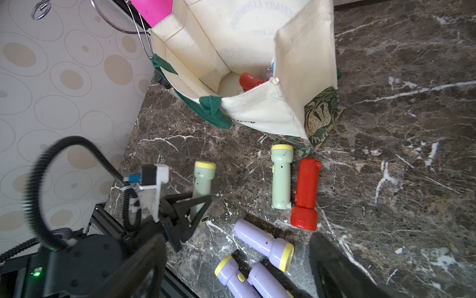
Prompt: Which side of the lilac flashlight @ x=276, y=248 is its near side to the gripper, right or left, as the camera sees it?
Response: Left.

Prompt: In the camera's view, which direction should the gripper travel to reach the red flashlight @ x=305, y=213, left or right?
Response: Right.

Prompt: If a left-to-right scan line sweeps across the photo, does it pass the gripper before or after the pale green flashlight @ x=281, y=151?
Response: Before.

